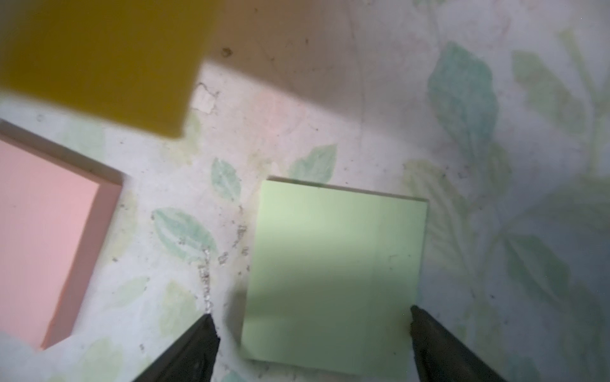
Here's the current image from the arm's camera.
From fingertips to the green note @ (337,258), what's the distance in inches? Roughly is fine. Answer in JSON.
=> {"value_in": 1}
